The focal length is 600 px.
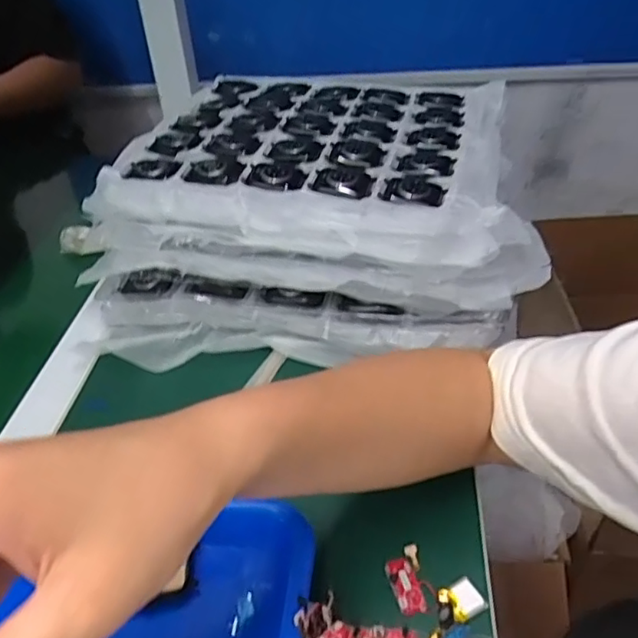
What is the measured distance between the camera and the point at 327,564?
1.131 feet

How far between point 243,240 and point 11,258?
2.859 feet

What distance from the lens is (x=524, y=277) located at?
429 millimetres

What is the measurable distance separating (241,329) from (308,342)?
56 mm

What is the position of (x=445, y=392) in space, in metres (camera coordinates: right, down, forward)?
(0.067, 0.039, 0.315)

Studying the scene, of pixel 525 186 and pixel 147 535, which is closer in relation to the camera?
pixel 147 535

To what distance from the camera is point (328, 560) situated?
34.5 cm

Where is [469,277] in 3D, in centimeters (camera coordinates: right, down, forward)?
(11.0, -3.0, 43.4)

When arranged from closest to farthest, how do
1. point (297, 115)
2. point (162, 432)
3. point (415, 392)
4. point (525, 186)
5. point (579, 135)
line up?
point (162, 432), point (415, 392), point (297, 115), point (579, 135), point (525, 186)

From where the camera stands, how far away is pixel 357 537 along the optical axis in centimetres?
34.8

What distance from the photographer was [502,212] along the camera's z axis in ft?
1.362

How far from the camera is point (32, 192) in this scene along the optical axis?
45.97 inches

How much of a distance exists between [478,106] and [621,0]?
465 mm

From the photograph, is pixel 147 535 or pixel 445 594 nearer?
pixel 147 535

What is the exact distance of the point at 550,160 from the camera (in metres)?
1.135

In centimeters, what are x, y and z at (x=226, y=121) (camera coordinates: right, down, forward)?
(-8.4, -17.9, 54.1)

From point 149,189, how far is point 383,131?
0.648ft

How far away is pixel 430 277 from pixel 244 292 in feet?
0.494

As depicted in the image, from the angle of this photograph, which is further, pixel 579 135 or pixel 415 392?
pixel 579 135

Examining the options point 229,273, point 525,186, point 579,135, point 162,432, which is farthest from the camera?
point 525,186

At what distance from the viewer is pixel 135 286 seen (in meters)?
0.496

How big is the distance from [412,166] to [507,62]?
58.6 centimetres

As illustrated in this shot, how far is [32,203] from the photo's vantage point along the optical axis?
117.2cm
